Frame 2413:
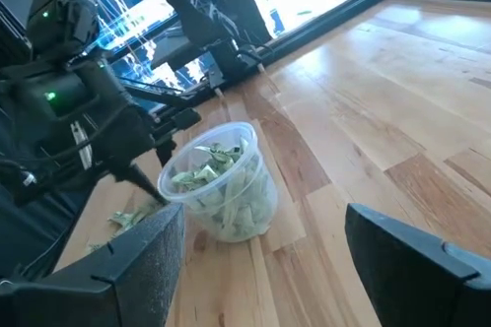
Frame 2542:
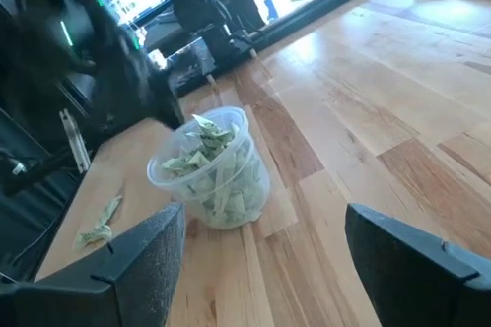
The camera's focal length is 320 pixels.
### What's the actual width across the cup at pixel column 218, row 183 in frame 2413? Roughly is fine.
3 inches or so.

